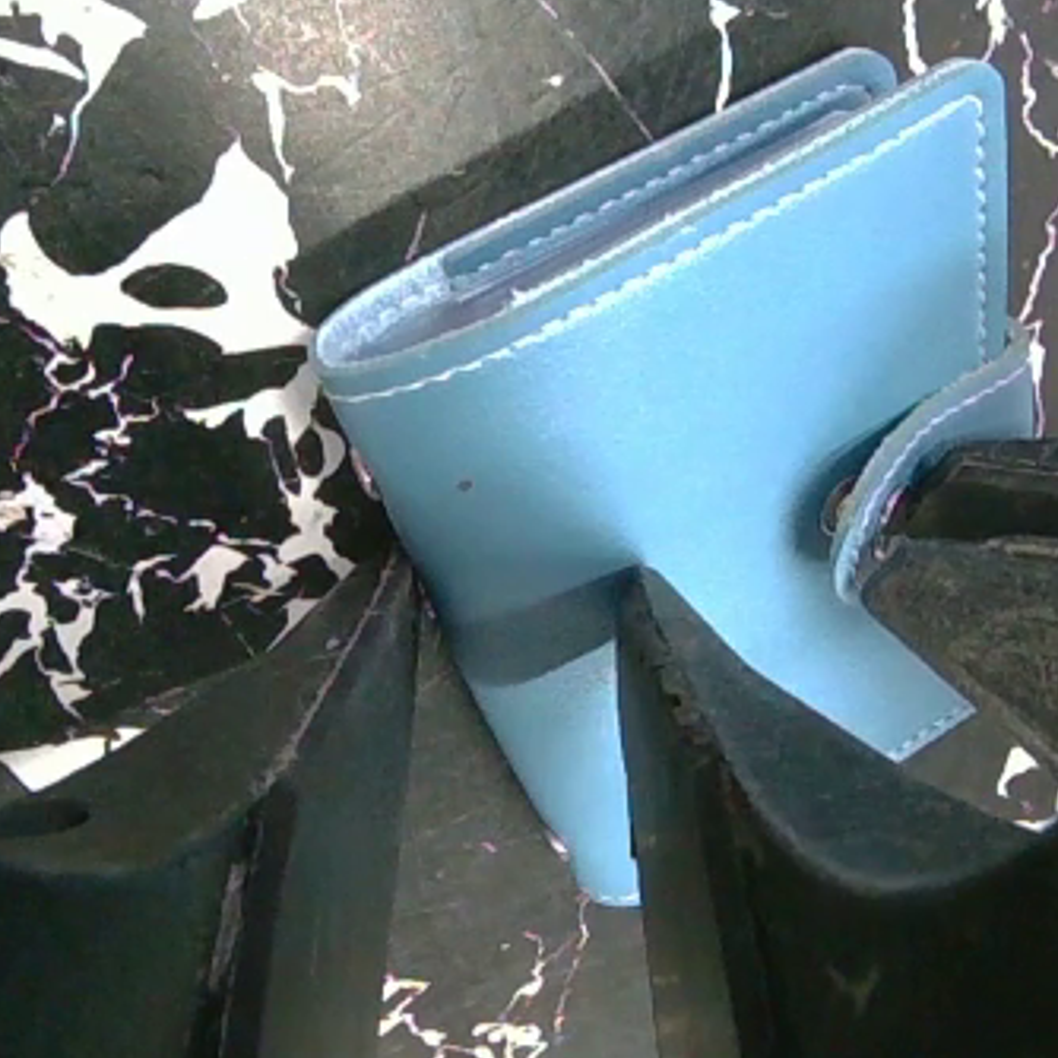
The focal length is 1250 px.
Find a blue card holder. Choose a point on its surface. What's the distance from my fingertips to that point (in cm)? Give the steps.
Where the fingertips would meet: at (513, 584), depth ≈ 14.9 cm
Blue card holder: at (638, 372), depth ≈ 12.8 cm
Forward = object depth − fingertip depth = 12.8 − 14.9 = -2.1 cm
Right of the fingertips ≈ 1.3 cm
Down from the fingertips ≈ -2.4 cm
Distance = √(forward² + right² + down²) = √((-2.1)² + 1.3² + (-2.4)²) = 3.4 cm
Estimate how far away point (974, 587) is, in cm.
13.4
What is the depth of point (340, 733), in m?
0.09
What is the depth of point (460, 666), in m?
0.15
